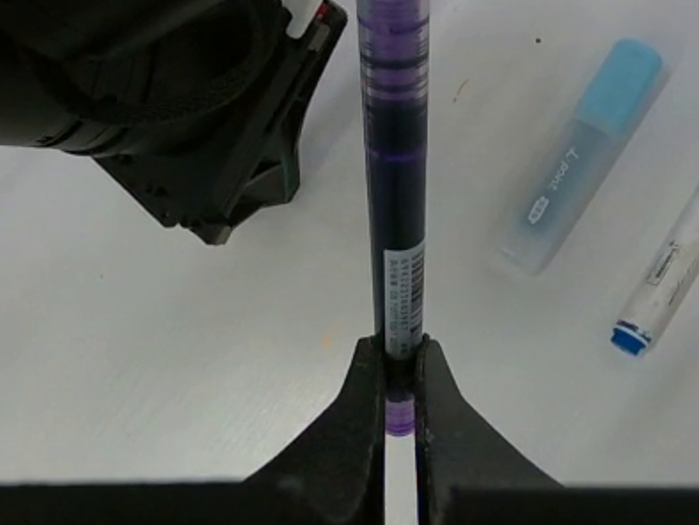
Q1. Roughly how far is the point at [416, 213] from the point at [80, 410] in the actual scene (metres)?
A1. The distance is about 0.292 m.

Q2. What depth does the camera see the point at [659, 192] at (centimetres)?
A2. Roughly 30.0 cm.

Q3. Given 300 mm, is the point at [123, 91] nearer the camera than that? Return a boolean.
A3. true

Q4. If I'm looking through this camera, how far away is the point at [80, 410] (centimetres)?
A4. The camera is 35.5 cm from the point at [80, 410].

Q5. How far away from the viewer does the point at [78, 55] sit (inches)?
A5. 6.0 in, roughly.

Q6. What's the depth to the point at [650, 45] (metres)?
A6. 0.316 m from the camera.

